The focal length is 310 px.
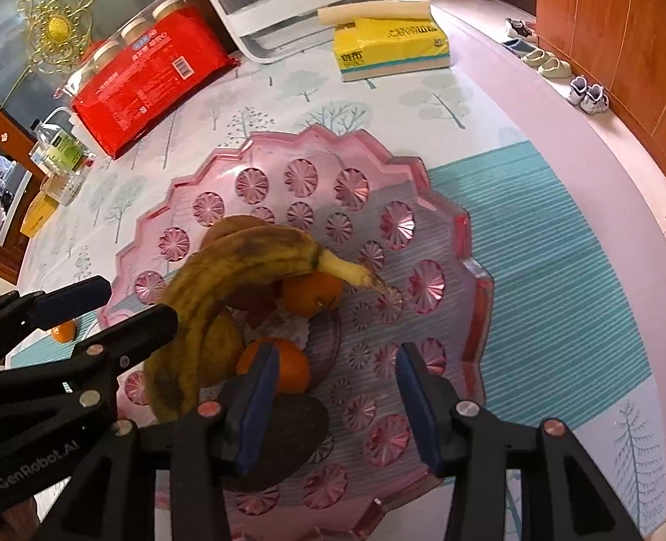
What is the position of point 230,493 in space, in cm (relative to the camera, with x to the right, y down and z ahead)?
(-6.1, 13.2, 13.9)

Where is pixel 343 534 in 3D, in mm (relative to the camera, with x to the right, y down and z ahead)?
(4, 116, 98)

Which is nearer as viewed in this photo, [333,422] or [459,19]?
[333,422]

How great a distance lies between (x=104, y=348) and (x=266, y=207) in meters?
0.174

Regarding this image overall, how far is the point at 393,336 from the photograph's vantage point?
0.175m

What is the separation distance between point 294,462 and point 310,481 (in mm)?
19

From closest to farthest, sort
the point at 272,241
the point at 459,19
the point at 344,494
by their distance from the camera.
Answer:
the point at 344,494, the point at 272,241, the point at 459,19

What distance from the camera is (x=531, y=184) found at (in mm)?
211

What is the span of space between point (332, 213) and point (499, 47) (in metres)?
0.362

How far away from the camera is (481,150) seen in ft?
0.781

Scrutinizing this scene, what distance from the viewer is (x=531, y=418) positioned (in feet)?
0.492

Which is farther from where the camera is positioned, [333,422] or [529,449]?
[333,422]

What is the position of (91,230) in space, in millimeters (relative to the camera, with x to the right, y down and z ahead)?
(-406, -67, 395)

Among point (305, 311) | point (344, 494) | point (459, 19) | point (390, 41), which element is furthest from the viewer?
point (459, 19)

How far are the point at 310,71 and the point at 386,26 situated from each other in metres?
0.133

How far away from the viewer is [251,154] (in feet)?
0.740

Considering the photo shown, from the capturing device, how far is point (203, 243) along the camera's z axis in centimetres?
20.1

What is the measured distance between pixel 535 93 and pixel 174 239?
0.402 metres

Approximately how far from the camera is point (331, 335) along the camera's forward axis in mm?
211

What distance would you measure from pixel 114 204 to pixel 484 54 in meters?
0.586

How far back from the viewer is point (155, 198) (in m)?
0.353

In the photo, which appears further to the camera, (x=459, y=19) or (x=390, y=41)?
(x=459, y=19)

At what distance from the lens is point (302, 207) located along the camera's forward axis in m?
0.230
